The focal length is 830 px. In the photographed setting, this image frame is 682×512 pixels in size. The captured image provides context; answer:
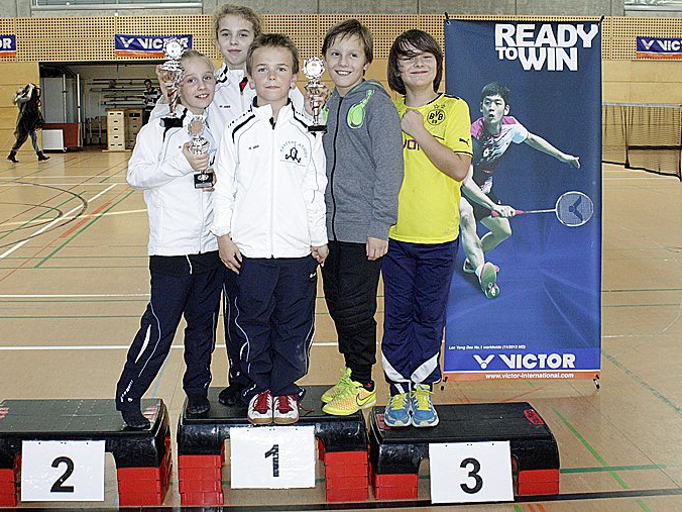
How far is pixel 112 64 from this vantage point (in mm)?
21620

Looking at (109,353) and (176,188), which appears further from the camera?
(109,353)

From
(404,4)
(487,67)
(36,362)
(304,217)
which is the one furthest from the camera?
(404,4)

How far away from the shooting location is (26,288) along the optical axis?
6.17 metres

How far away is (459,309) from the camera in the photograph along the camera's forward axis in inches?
153

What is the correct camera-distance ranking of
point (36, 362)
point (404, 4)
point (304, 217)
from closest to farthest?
point (304, 217) → point (36, 362) → point (404, 4)

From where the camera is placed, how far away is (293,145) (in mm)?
2796

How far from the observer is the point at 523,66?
375cm

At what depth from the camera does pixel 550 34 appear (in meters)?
3.73

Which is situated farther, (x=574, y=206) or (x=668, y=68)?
(x=668, y=68)

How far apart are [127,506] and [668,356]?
300 cm

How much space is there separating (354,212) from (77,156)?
1841 centimetres

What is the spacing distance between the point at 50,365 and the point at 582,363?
8.86 ft

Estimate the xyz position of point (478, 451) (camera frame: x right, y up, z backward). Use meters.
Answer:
(0.48, -0.68, -2.88)

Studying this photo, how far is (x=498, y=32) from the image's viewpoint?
3712mm

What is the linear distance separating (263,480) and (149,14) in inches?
762

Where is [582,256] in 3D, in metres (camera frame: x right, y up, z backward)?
(1.13, 0.00, -3.92)

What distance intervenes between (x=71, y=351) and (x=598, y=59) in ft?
10.3

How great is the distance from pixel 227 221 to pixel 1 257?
5323 millimetres

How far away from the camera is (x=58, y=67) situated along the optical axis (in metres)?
22.0

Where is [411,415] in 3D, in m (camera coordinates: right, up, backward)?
(0.26, -0.58, -3.04)

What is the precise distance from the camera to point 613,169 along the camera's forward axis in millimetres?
16579

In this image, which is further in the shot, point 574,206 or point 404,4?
point 404,4
